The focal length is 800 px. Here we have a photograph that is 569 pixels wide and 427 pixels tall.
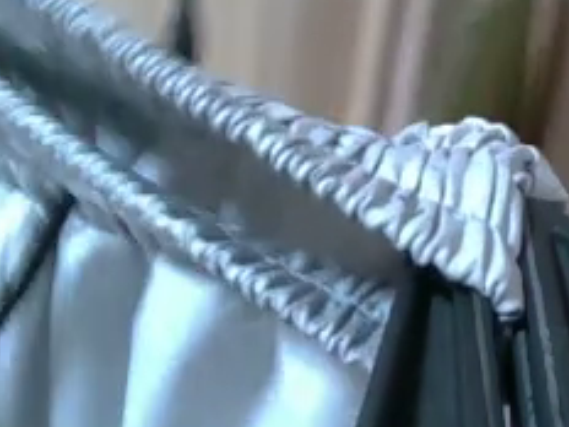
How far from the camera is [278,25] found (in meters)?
0.82

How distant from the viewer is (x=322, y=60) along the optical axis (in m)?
0.82

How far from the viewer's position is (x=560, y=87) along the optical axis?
0.68 metres

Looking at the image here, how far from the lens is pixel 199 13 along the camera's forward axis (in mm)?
972

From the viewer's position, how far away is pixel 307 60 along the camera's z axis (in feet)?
2.68

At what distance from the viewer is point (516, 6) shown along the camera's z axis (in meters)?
0.67

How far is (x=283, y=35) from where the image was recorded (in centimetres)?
81.9

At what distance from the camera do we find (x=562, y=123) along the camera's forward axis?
2.242ft
